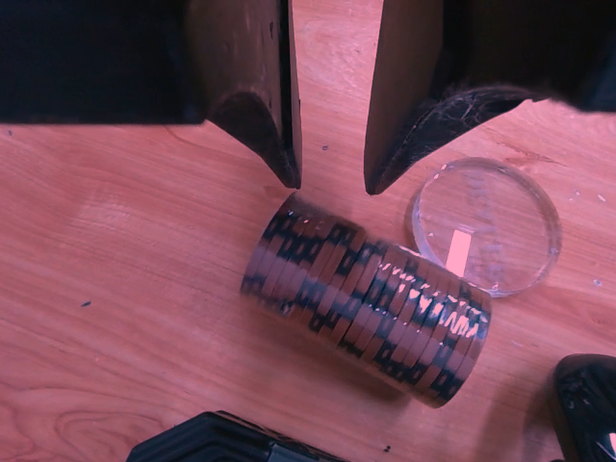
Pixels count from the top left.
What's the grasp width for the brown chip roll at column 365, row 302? 3.6 centimeters
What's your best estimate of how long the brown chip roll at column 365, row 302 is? 7.1 centimeters
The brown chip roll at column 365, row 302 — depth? 11.6 centimeters
